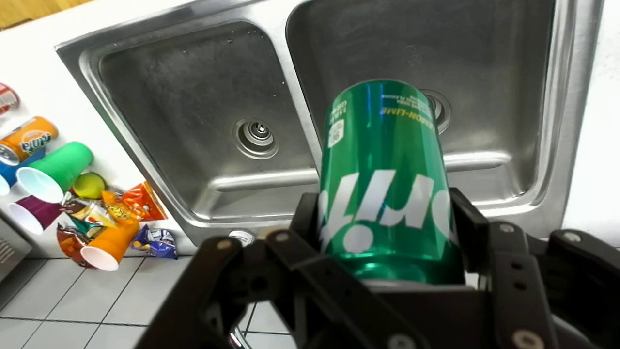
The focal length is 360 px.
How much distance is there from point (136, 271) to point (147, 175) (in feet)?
1.139

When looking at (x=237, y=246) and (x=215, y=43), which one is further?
(x=215, y=43)

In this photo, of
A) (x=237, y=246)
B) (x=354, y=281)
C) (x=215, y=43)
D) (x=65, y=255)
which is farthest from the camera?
(x=65, y=255)

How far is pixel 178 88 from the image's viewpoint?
2.549ft

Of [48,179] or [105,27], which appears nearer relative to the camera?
[105,27]

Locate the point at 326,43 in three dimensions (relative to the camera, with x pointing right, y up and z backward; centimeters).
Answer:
(2.6, 23.5, -63.5)

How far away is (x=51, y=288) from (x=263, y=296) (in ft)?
3.998

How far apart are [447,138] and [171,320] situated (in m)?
0.702

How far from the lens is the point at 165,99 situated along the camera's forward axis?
0.799m

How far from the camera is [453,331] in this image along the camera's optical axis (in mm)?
82

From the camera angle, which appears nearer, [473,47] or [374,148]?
[374,148]

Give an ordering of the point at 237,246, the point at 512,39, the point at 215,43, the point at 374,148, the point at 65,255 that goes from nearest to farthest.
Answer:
the point at 237,246 → the point at 374,148 → the point at 512,39 → the point at 215,43 → the point at 65,255

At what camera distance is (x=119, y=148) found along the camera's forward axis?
79.3 cm

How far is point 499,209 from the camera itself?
65.1 centimetres

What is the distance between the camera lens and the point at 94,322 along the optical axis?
888mm

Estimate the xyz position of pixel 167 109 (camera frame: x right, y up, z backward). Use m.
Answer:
(-0.331, 0.149, -0.814)

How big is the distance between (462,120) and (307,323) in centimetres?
66.0

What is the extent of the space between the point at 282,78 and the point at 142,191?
44.0 cm

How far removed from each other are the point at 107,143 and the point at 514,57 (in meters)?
0.825

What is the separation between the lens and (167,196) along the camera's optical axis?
83.6 centimetres

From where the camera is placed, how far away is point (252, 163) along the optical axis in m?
0.865

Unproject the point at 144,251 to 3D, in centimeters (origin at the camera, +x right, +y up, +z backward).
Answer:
(-47.4, -21.6, -100.1)

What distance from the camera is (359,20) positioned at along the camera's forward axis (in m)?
0.601
